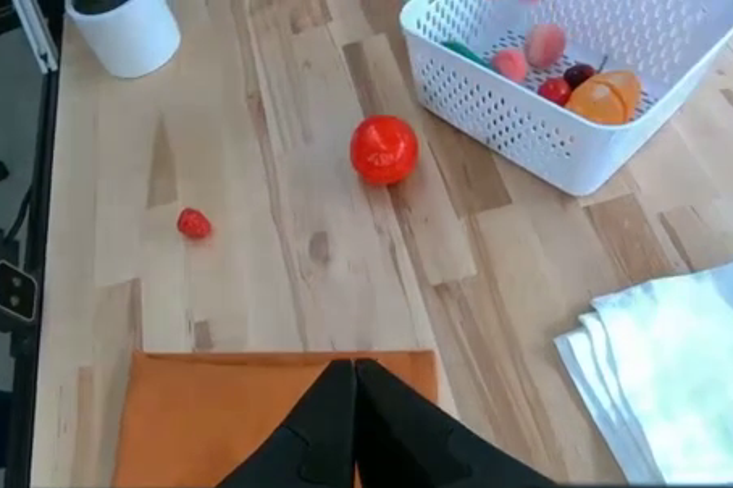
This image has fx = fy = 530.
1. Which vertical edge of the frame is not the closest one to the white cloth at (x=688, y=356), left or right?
left
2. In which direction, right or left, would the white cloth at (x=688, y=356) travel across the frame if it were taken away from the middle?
right
